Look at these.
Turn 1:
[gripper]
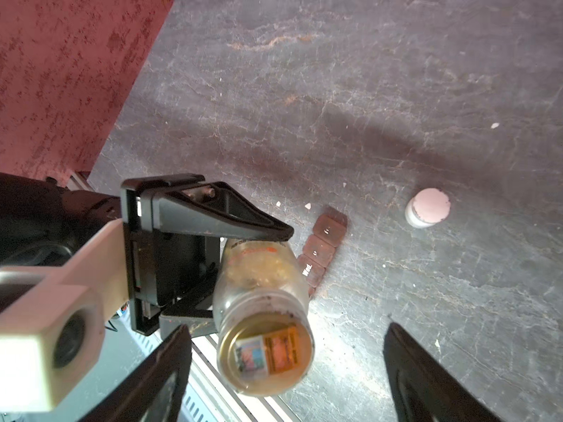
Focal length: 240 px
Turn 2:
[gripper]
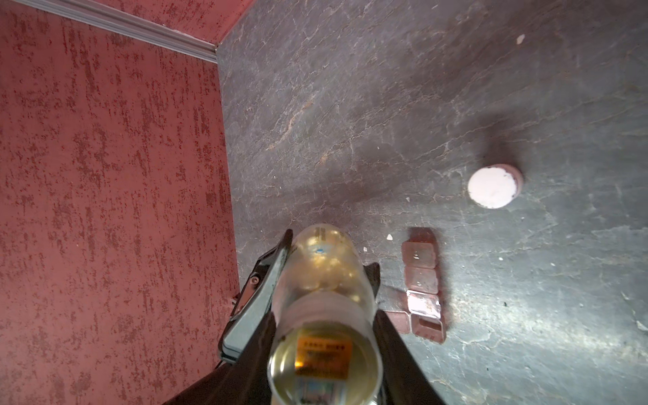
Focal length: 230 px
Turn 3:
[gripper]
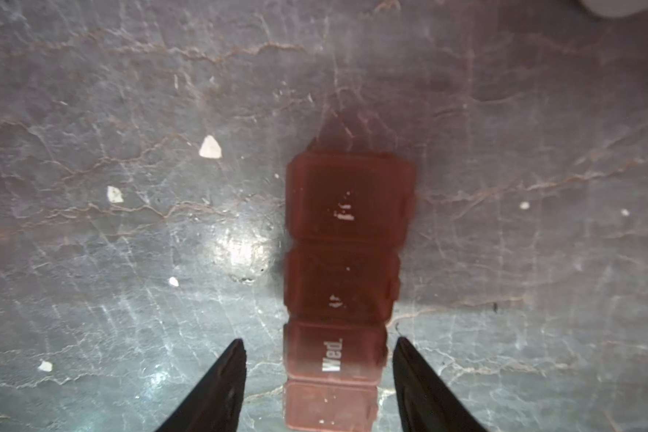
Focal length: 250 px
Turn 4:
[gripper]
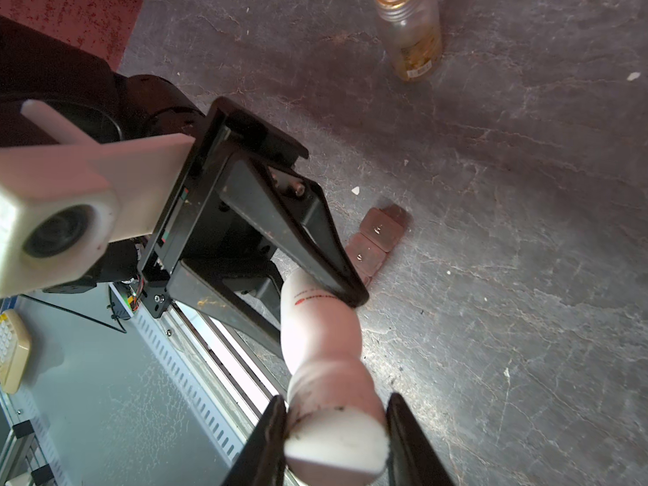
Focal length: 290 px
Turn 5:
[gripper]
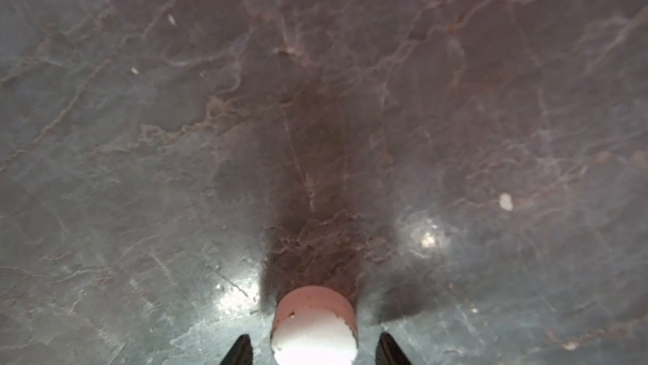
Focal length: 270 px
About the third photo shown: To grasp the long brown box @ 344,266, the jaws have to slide right.
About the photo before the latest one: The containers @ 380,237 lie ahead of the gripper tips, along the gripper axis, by 20.1cm.
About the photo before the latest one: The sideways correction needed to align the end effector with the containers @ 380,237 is 5.2cm right.
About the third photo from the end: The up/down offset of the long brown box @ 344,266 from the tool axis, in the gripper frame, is 3.5cm up.
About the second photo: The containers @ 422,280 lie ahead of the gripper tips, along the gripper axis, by 14.2cm.
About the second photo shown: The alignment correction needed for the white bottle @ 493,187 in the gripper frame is 13.9cm right and 1.2cm up.
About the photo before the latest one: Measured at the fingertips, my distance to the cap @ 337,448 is 1.4cm.
